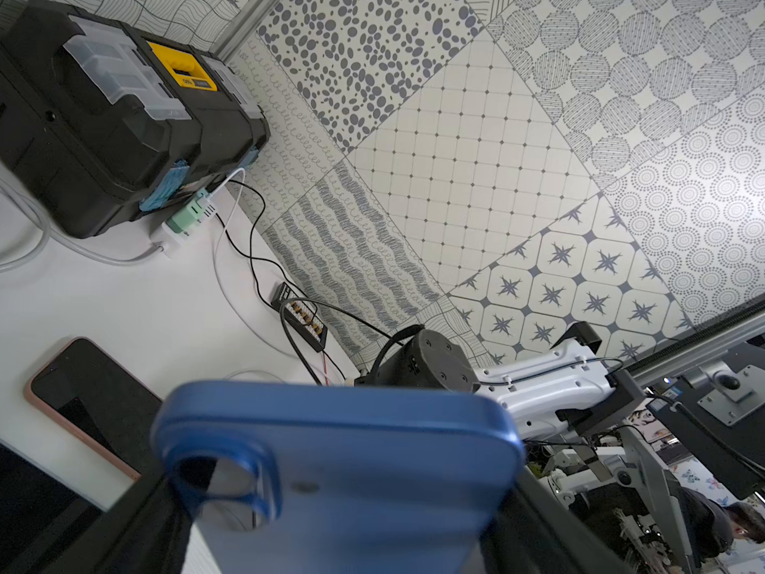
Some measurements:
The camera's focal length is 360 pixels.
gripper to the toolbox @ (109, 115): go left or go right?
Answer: Left
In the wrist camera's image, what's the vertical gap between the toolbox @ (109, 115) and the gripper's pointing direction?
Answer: Up 35 mm
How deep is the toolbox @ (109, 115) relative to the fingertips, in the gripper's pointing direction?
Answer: Approx. 336 mm
